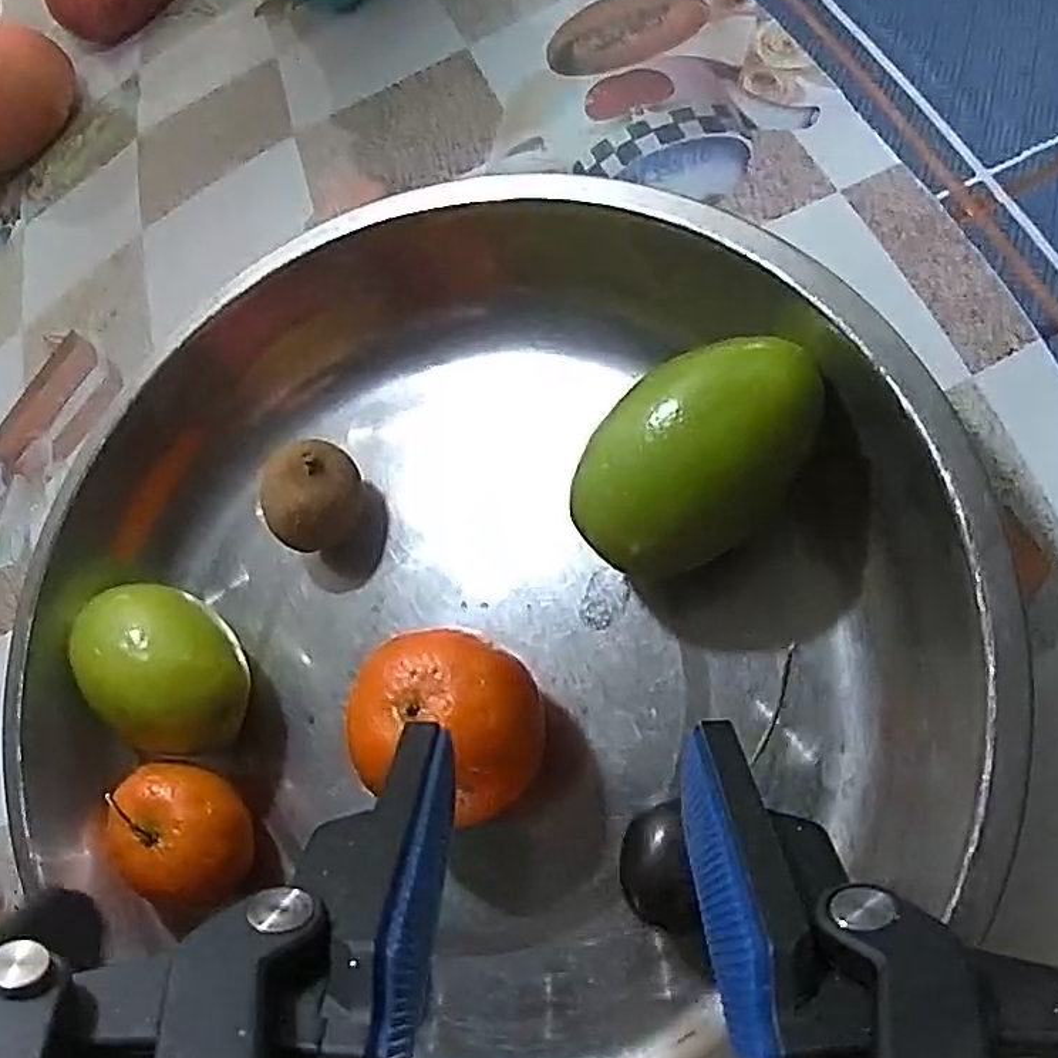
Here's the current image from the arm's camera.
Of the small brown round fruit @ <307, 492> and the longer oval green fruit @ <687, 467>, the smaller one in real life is the small brown round fruit.
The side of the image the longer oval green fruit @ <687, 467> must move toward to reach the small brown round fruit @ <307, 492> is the left.
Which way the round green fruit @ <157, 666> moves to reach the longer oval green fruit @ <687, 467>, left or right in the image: right.
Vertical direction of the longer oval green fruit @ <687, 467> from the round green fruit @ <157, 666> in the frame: up
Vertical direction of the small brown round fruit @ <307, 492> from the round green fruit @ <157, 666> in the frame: up
